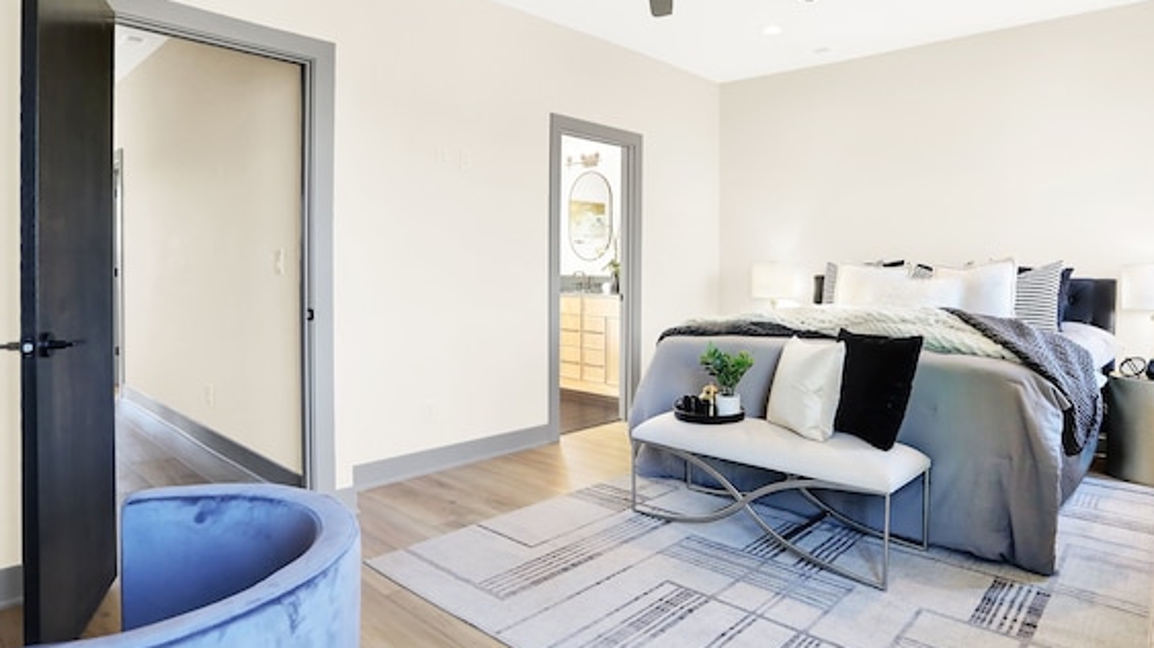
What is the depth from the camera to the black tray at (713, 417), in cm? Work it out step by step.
Edge pixels: (673, 413), (744, 419)
Real span parallel to the image plane ~ 30.8 cm
Apparent span = sqrt((744 - 673)**2 + (419 - 413)**2) = 71 px
Focal length ~ 690 px
Distance = focal length * real span / apparent span = 690 * 30.8 / 71 = 299.3 cm
